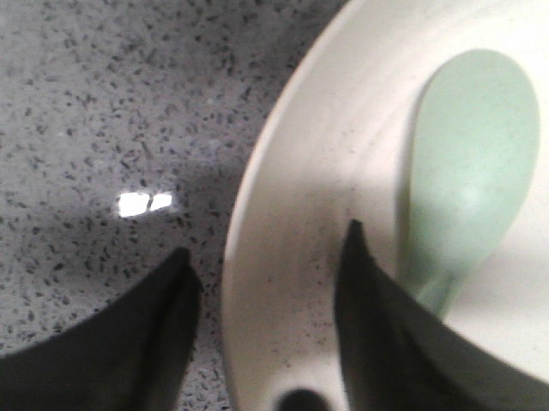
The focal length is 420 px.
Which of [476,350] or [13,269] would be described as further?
[13,269]

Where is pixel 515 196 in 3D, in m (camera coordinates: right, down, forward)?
(0.067, 0.003, 0.118)

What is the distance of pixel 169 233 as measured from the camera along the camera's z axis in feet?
0.432

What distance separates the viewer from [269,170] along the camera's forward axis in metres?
0.105

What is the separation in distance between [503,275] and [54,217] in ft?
0.464

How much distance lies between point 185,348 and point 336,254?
5.2cm

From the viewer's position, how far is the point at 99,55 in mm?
125

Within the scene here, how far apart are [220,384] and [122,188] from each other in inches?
2.78

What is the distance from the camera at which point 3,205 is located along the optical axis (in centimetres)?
12.9

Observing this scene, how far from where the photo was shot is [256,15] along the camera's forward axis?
0.125m

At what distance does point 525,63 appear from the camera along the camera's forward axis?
0.121 m

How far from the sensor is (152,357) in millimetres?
84

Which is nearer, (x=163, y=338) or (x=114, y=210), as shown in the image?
(x=163, y=338)

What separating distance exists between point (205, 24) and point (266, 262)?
0.237 ft

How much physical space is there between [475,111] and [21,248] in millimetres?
139

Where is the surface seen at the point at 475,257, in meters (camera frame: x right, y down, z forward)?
(0.057, 0.020, 0.121)

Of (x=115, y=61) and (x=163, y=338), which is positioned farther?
(x=115, y=61)

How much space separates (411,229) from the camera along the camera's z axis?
4.95 inches

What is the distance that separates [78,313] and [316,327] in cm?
7.5

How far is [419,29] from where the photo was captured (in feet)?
0.370

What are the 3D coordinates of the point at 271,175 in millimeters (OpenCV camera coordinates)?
(-1, -3, 108)
